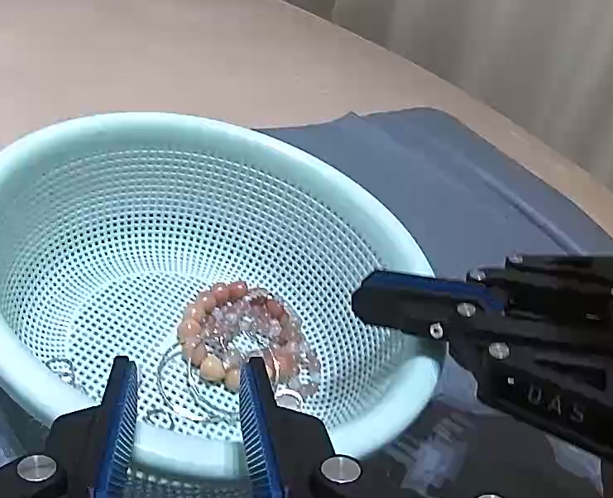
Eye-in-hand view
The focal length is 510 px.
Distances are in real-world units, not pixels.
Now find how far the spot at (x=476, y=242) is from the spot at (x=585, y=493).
22.3 centimetres
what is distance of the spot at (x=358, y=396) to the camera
22.2 centimetres
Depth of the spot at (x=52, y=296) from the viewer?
22.6 centimetres
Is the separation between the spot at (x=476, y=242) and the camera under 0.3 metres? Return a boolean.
false
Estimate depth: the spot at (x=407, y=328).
19.1 centimetres
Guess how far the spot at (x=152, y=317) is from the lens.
25.2 centimetres
